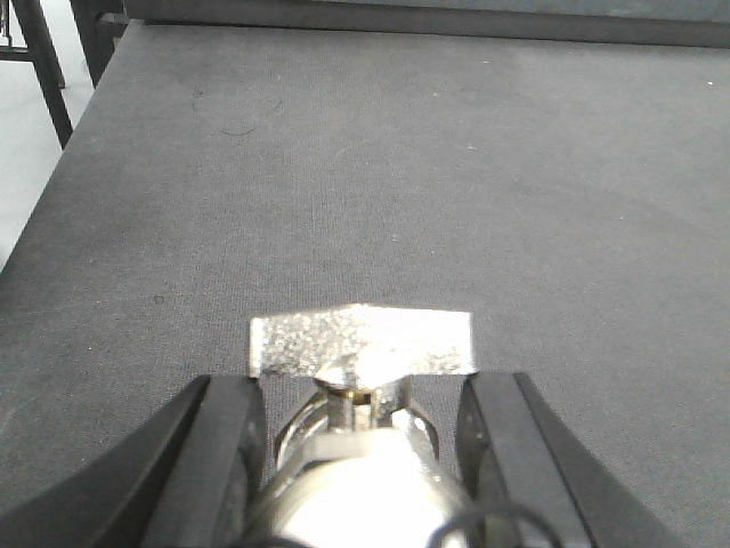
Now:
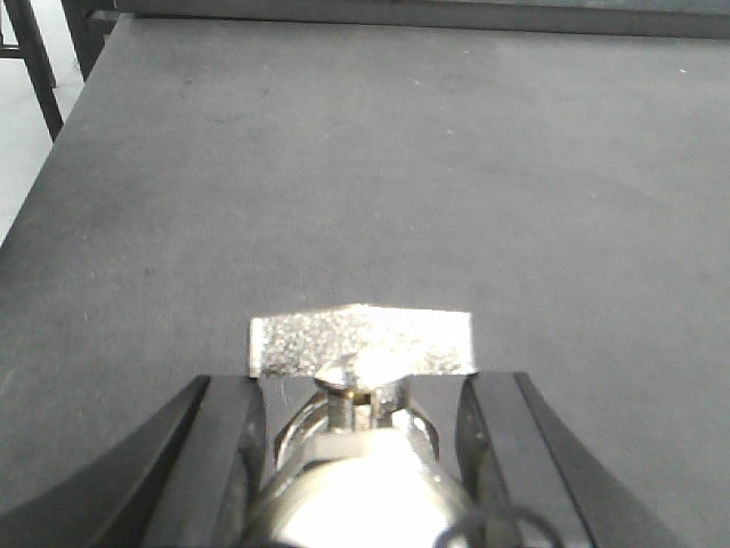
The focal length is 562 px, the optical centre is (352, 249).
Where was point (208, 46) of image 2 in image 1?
[220, 54]
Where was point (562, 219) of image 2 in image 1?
[591, 244]
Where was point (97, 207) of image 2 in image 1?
[104, 227]
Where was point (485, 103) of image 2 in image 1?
[506, 116]
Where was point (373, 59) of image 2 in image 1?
[390, 70]
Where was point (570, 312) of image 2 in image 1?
[602, 347]
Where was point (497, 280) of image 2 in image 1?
[524, 310]
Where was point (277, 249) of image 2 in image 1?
[292, 274]
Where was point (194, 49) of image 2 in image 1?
[206, 58]
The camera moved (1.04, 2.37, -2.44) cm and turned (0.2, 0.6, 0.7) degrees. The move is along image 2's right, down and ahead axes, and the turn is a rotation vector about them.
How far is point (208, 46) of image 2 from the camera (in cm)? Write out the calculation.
Same point in image 1: (220, 54)
Lens distortion: small
Without the rotation = (220, 54) rotated by (-0.2, -0.6, -0.7) degrees = (212, 57)
Shift in y = 57 − 46 = 11 px
Pixels from centre = 57 − 249 = -192 px
Depth = (focal length × move down − pixels from centre × move ahead) ÷ shift = (562 × 2.37 − (-192) × (-2.44)) ÷ 11 = (1331.94 − 468.48) ÷ 11 = 863.46 ÷ 11 = 78.5 cm
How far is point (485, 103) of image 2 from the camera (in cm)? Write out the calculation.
Same point in image 1: (506, 116)
Lens distortion: small
Without the rotation = (506, 116) rotated by (-0.2, -0.6, -0.7) degrees = (498, 117)
Shift in y = 117 − 103 = 14 px
Pixels from centre = 117 − 249 = -132 px
Depth = (focal length × move down − pixels from centre × move ahead) ÷ shift = (562 × 2.37 − (-132) × (-2.44)) ÷ 14 = (1331.94 − 322.08) ÷ 14 = 1009.86 ÷ 14 = 72.1 cm
